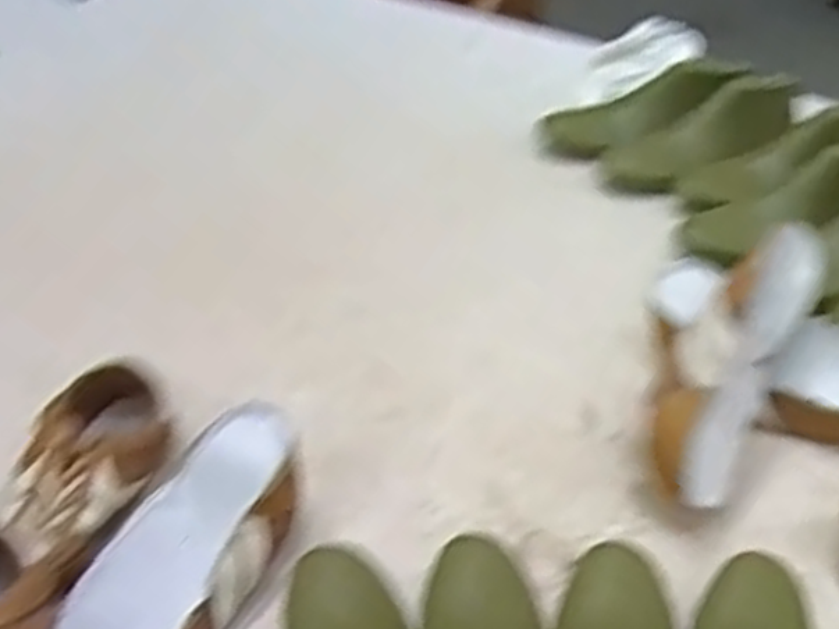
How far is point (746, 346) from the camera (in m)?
0.791
